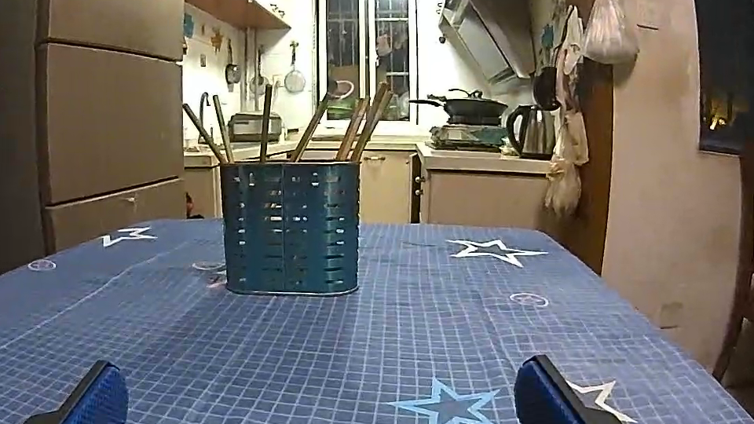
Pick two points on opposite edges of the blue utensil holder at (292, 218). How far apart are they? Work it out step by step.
Physical size ~ 14.2 cm
Opposite edges: (225, 228), (358, 228)
Size in pixels = 358 - 225 = 133 px
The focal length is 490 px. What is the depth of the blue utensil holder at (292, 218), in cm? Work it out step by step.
Distance from the camera = focal length * physical size / size in pixels = 490 * 14.2 / 133 = 52.3 cm
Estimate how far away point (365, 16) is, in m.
3.518
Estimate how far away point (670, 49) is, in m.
1.182
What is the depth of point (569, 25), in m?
1.345
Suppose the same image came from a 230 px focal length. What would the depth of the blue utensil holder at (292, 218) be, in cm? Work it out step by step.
Distance from the camera = focal length * physical size / size in pixels = 230 * 14.2 / 133 = 24.6 cm
